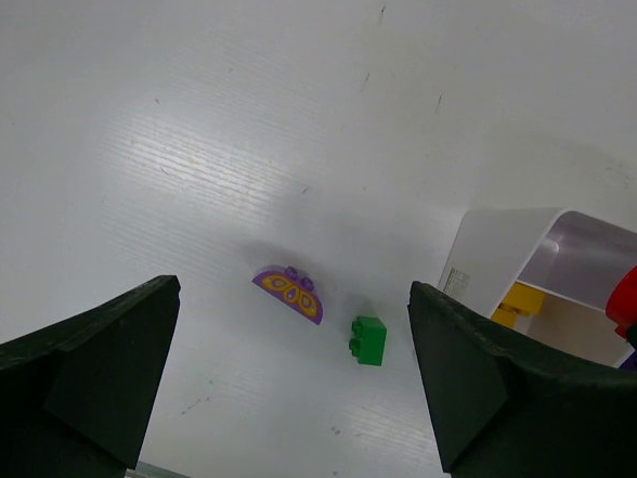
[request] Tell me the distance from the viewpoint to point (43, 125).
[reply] 33.8 centimeters
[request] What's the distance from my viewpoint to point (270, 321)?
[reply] 36.4 centimeters
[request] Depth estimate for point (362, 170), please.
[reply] 36.0 centimeters
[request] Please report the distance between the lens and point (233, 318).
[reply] 36.1 centimeters
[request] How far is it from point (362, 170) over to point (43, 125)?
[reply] 26.3 centimeters
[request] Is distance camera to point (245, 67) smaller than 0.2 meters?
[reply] no
